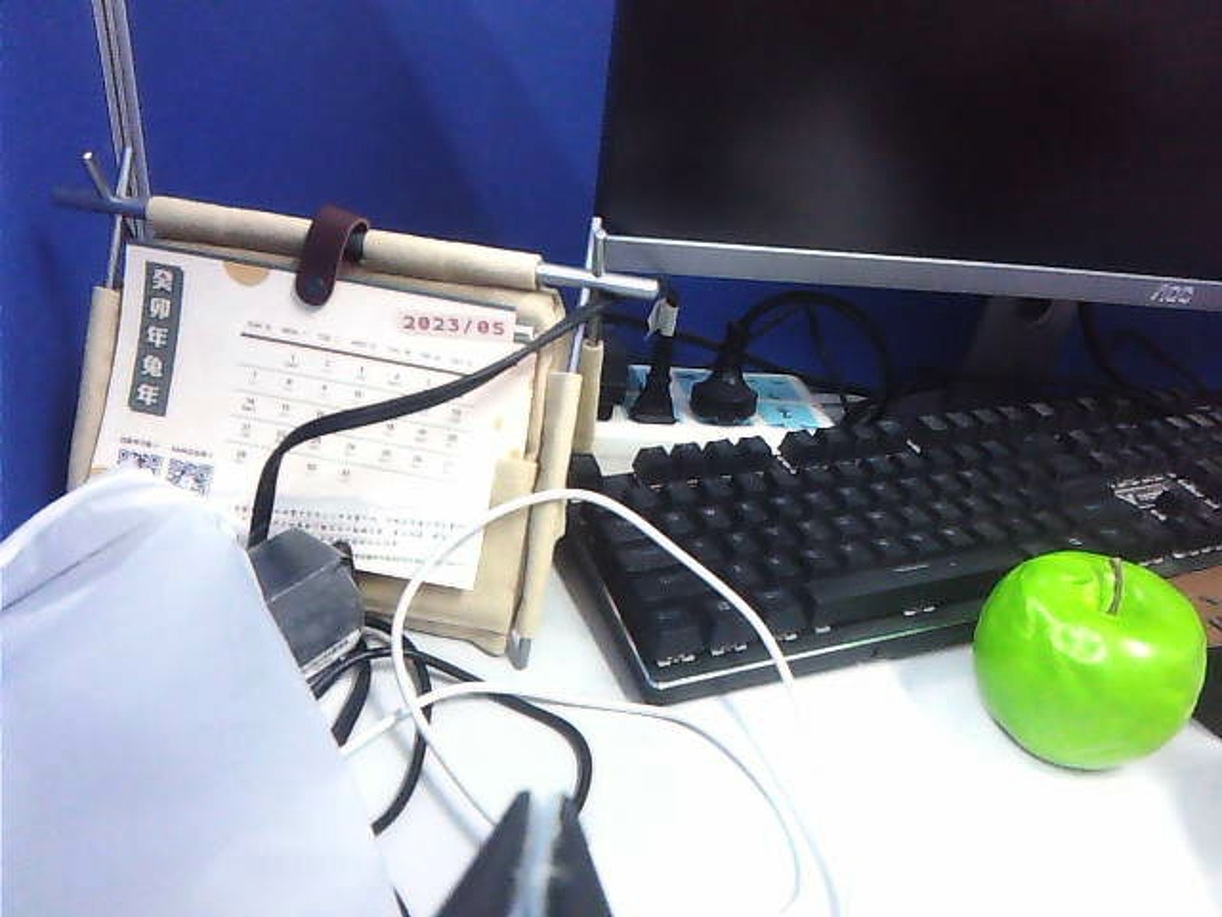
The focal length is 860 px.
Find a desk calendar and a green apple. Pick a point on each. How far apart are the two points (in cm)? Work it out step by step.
Desk calendar: at (226, 362), depth ≈ 34.3 cm
Green apple: at (1089, 640), depth ≈ 31.5 cm
Difference in the image plane ≈ 34.1 cm
Depth difference = 34.3 − 31.5 = 2.8 cm
Total distance = √(difference in the image plane² + depth difference²) = √(34.1² + 2.8²) = 34.2 cm
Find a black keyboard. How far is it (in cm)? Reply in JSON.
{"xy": [867, 535], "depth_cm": 40.6}
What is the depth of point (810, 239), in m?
0.411
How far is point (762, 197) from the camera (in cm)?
39.8
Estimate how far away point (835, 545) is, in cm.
39.8
